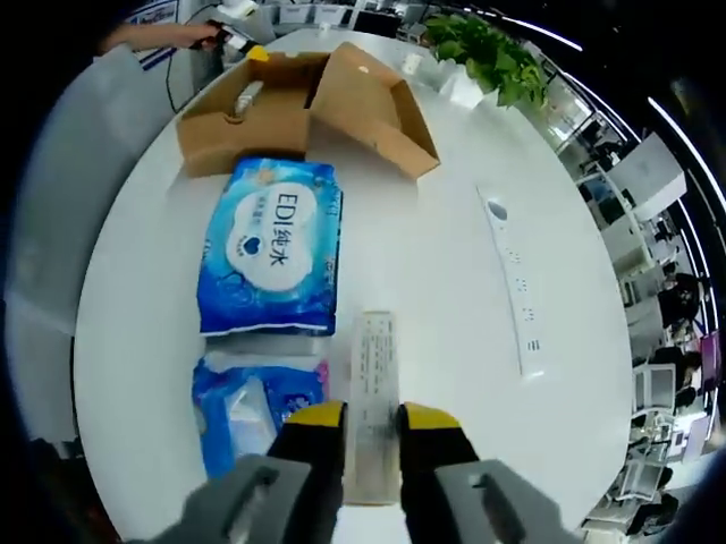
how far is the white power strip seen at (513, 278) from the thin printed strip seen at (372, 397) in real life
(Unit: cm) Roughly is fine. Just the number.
26
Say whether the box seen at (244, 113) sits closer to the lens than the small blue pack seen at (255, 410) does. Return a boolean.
false
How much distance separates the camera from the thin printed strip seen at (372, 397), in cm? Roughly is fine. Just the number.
12
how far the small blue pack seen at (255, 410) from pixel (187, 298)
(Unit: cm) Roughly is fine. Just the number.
14
